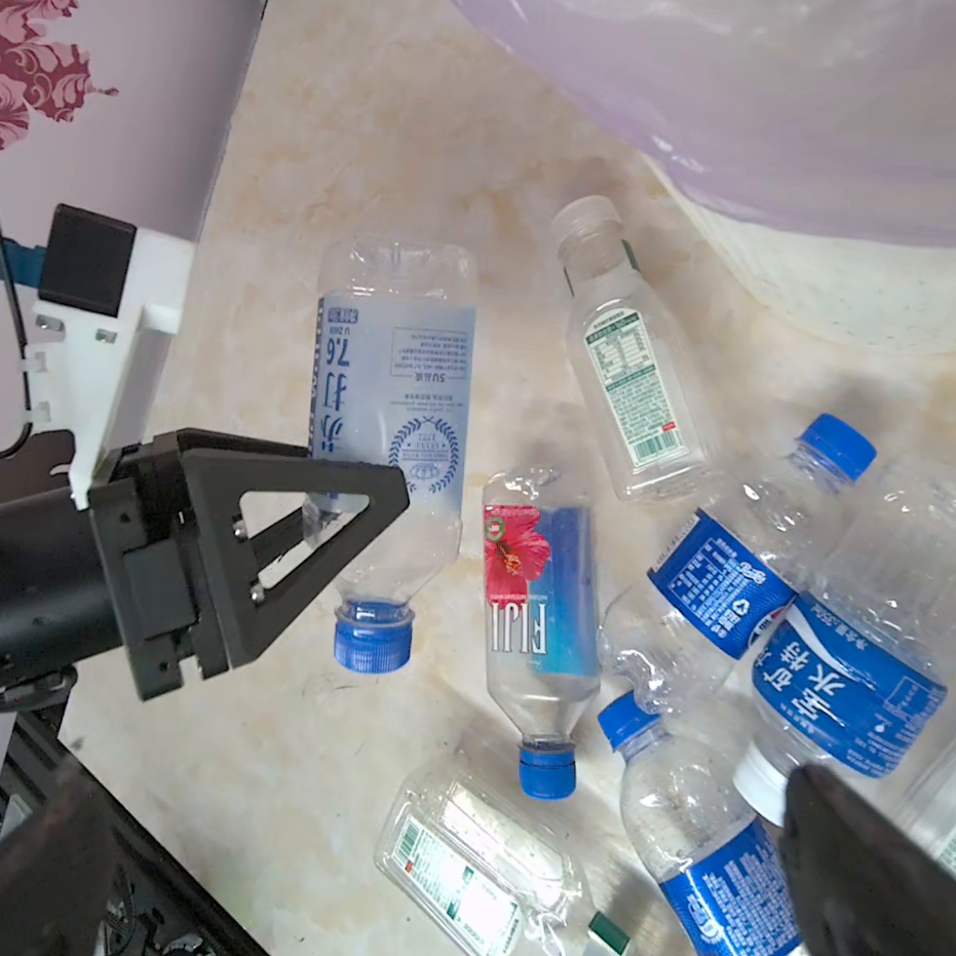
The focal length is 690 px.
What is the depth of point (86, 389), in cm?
23.0
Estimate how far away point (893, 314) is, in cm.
27.2
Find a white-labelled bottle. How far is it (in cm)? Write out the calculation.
Pixel: (626, 339)
Endpoints: (580, 198), (675, 494)
Span in the image = √((675 − 580)² + (494 − 198)²) = 311 px
Physical span ≈ 16.6 cm
Distance = focal length × physical span ÷ span in the image = 690 × 16.6 ÷ 311 = 36.8 cm
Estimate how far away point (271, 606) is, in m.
0.227
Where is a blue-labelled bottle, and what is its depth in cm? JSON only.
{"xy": [544, 678], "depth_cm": 36.2}
